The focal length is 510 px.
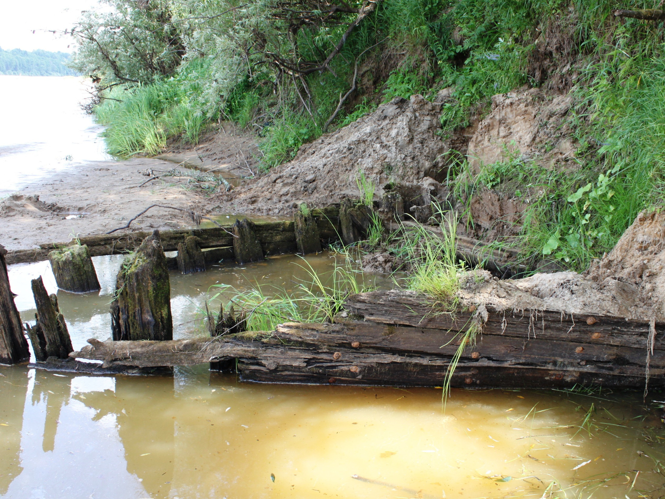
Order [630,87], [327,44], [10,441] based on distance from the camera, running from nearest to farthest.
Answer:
1. [10,441]
2. [630,87]
3. [327,44]

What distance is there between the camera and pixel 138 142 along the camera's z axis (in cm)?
1295

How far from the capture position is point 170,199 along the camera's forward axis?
27.3 feet

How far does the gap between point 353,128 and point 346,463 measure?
6299mm

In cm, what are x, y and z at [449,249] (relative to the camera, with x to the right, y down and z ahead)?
(99, 0, 423)

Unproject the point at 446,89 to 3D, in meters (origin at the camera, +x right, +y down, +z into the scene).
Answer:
(1.69, -2.35, 7.39)

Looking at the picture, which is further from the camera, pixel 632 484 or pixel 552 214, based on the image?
pixel 552 214

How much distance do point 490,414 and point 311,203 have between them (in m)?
4.26

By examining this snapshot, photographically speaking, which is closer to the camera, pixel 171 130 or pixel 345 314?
pixel 345 314

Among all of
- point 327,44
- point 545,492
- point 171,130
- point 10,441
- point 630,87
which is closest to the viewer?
point 545,492

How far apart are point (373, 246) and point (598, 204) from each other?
8.96ft

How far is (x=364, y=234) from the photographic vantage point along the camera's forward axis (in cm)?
649

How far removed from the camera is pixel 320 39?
31.4 ft

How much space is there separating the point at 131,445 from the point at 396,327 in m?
1.75

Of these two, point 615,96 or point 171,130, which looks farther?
point 171,130

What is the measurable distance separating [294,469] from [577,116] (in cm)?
439

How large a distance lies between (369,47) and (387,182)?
3.47 m

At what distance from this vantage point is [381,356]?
135 inches

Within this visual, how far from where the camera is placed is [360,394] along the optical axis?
138 inches

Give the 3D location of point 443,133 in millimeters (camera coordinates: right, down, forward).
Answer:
(1558, -1630, 7039)

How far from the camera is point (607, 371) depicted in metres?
3.22

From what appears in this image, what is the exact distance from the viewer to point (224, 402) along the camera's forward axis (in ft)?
11.5

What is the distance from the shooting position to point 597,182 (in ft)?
14.3
